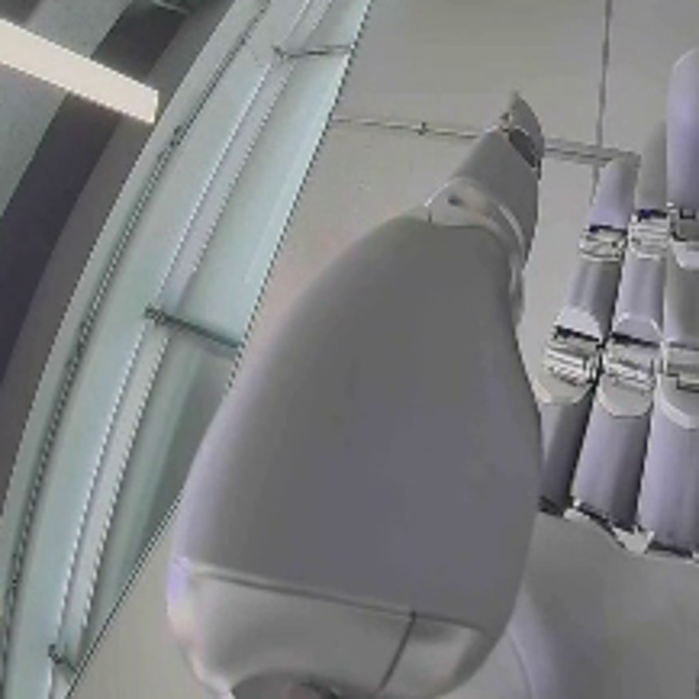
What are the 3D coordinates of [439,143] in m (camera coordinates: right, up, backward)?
(0.255, 0.489, -1.227)

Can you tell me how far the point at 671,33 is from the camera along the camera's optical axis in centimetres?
89.3

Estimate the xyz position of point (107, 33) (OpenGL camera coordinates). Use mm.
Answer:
(-1106, 993, -1607)

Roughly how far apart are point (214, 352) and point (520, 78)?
1222 mm

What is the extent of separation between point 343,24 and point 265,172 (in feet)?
2.126

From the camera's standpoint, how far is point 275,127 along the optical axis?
5.817 feet

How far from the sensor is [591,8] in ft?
3.458

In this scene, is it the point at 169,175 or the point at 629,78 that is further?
the point at 169,175

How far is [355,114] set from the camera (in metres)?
1.448

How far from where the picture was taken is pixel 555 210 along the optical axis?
0.984 m

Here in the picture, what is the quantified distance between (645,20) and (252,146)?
5.100ft

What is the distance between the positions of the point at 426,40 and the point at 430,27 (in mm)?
59

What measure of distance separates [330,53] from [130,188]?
924 mm

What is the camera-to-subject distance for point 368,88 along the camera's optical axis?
4.754 feet

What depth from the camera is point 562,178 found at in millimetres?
995

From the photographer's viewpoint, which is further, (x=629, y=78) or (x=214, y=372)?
(x=214, y=372)

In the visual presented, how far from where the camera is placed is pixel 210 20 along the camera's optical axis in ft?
5.265

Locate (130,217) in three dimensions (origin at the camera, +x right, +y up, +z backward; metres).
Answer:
(-0.836, 0.357, -1.572)

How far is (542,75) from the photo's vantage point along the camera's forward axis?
43.14 inches

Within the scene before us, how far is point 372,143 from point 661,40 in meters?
0.955
